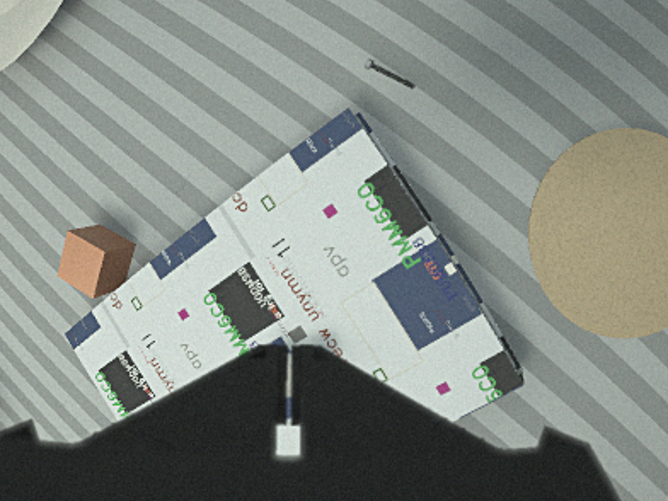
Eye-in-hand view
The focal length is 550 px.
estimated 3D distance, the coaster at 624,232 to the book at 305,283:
6.0 inches
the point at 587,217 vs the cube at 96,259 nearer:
the point at 587,217
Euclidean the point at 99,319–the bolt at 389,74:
8.2 inches
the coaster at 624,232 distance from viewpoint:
9.2 inches
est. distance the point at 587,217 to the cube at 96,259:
9.9 inches
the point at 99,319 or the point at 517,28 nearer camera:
the point at 517,28
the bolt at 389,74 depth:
9.9 inches
